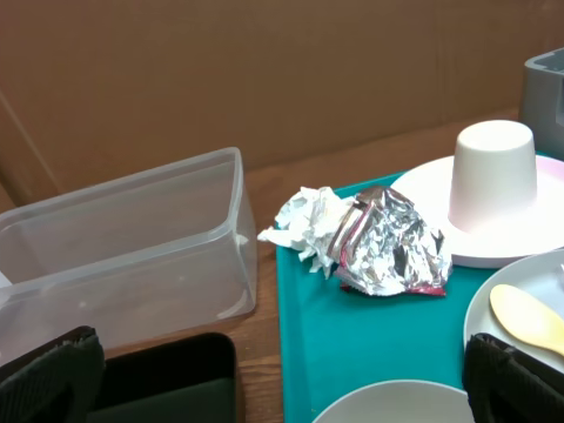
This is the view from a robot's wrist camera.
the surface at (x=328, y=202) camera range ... 36.9 cm
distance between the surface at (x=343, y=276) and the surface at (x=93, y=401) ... 22.9 cm
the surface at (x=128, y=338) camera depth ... 34.7 cm
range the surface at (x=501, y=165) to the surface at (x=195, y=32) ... 43.8 cm
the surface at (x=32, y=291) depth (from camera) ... 30.1 cm
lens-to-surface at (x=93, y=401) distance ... 9.2 cm
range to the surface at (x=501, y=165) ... 30.4 cm
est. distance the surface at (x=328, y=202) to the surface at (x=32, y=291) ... 26.2 cm
